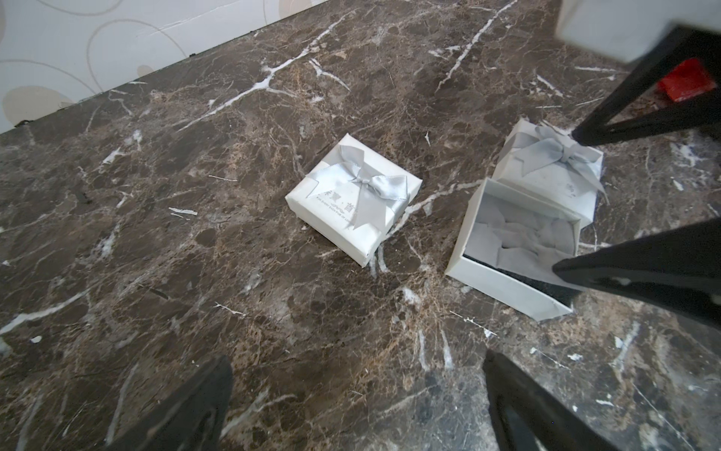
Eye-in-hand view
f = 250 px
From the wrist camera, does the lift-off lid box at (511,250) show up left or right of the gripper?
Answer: That's right.
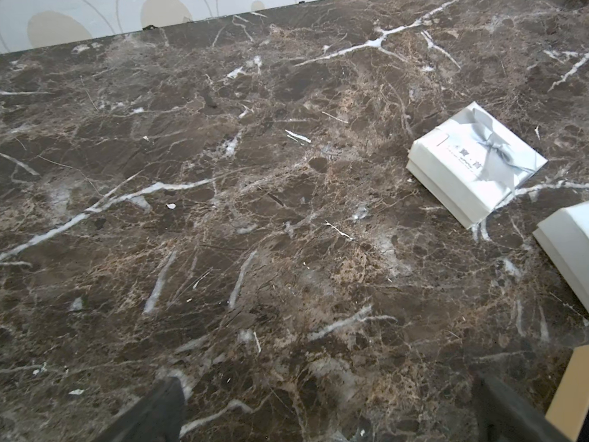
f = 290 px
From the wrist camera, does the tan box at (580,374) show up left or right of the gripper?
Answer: That's right.
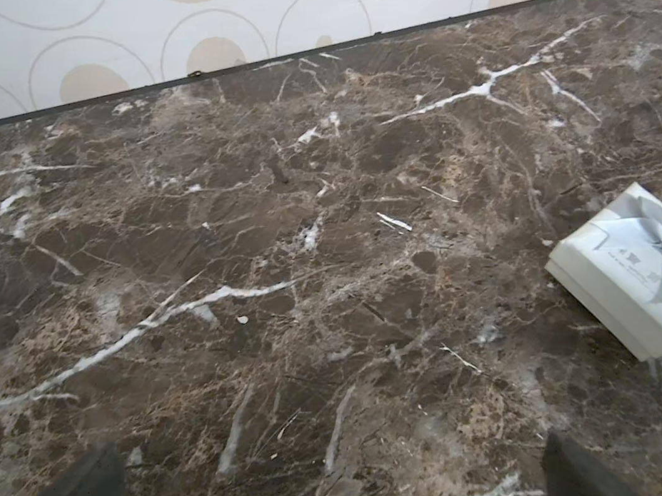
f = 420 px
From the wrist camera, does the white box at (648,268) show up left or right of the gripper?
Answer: That's right.
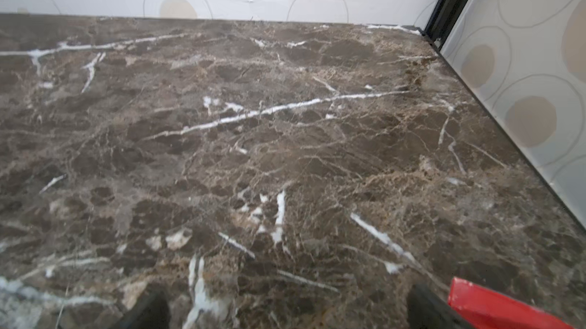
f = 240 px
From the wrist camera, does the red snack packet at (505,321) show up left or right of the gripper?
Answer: That's right.
